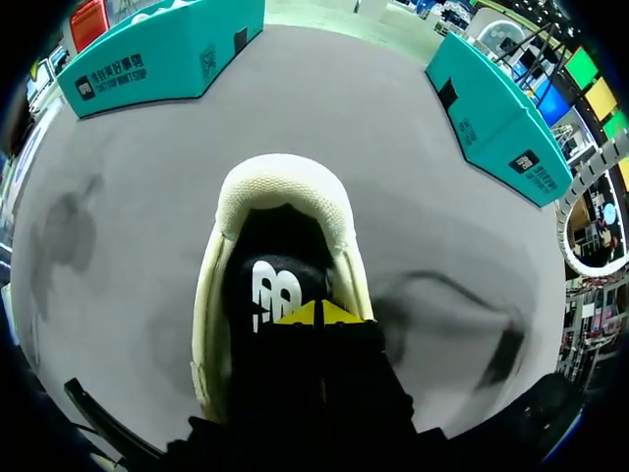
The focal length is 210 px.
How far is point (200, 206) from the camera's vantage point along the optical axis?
0.167 m

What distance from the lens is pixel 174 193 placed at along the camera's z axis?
16.6cm

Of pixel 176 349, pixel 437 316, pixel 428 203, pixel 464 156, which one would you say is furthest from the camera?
pixel 464 156

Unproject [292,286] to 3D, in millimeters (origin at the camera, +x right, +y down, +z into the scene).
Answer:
(-13, 30, 102)

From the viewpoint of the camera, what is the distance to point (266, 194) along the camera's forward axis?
71mm

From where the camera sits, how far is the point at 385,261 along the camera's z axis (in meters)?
0.184

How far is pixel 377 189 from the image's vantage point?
0.676ft

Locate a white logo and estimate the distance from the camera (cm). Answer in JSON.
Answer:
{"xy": [270, 287], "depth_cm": 9.9}

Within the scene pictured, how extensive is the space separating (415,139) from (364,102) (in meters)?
0.087

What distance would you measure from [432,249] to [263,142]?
0.211 meters

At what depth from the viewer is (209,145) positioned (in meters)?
0.188

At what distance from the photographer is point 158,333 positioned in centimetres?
12.4

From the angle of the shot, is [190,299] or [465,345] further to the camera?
[465,345]

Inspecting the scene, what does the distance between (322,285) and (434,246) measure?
0.154 m

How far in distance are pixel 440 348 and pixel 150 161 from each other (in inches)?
14.81

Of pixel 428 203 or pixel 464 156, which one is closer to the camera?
pixel 428 203

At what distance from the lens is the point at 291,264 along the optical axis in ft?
0.338

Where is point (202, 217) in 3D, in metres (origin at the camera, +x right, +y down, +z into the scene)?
(-0.103, -0.008, 0.165)
